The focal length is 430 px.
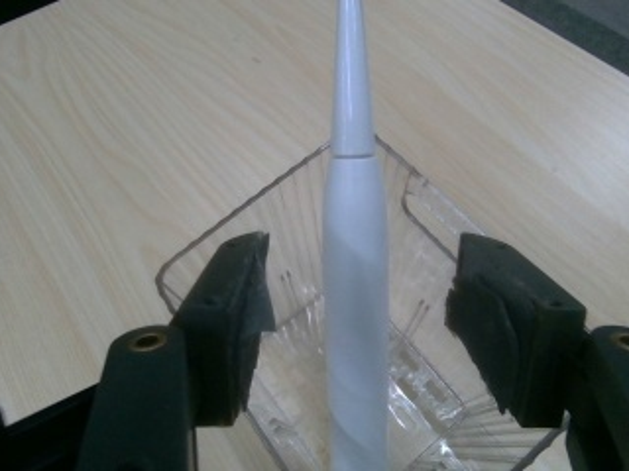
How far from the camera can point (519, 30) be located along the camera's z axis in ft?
1.138

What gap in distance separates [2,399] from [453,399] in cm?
23.5

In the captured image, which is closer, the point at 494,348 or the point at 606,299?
the point at 494,348

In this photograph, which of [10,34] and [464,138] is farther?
[10,34]

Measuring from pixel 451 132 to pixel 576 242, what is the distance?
10.8cm

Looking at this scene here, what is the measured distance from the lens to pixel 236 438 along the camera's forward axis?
0.696 ft

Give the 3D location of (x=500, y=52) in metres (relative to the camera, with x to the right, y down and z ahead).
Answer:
(0.148, -0.146, 0.336)

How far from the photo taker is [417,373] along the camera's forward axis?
221 mm

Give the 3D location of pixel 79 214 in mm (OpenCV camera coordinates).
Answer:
(-153, -13, 280)

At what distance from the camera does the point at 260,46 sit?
351mm

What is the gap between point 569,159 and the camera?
283 millimetres

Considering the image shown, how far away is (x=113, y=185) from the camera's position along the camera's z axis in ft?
0.953

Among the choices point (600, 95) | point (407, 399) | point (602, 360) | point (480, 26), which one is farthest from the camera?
point (480, 26)

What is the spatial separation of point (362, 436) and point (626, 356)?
0.322 ft

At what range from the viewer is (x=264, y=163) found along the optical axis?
0.293 metres

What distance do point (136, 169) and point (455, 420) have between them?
251 millimetres

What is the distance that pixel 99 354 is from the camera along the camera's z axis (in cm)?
23.6

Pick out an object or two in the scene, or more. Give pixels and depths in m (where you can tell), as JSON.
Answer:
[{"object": "clear square plastic cup", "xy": [299, 295]}, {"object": "white electric toothbrush", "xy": [354, 256], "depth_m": 0.134}]
